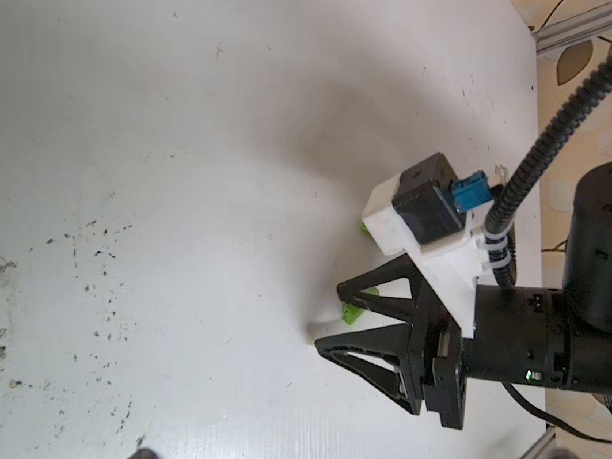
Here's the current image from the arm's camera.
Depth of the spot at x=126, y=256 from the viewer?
It's about 0.209 m away.
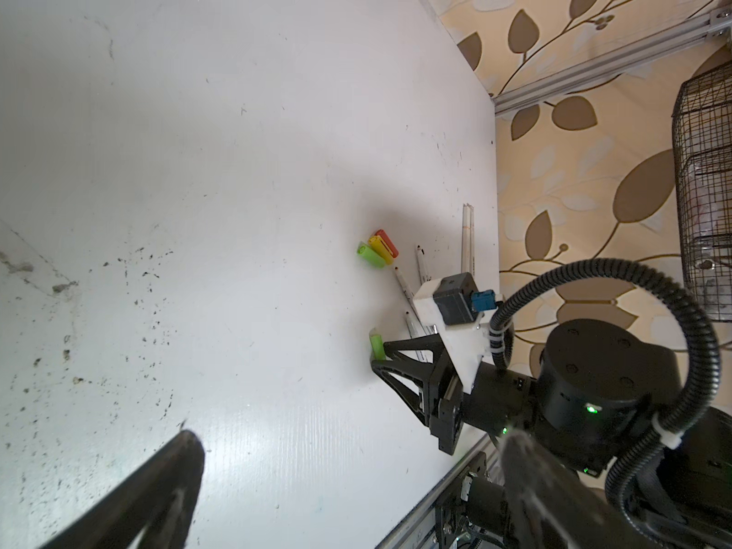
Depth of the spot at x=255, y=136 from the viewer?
It's about 0.239 m away.
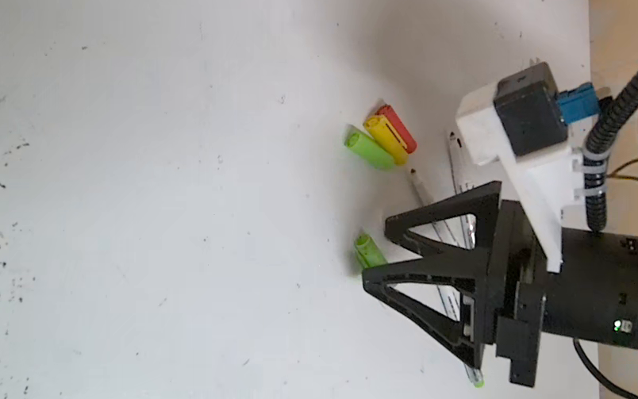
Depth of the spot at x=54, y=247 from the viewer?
It's about 0.207 m away.
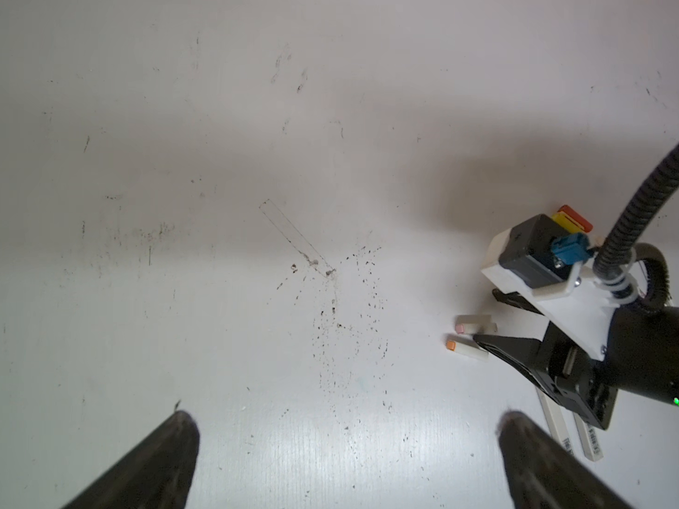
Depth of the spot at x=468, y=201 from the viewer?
It's about 0.322 m away.
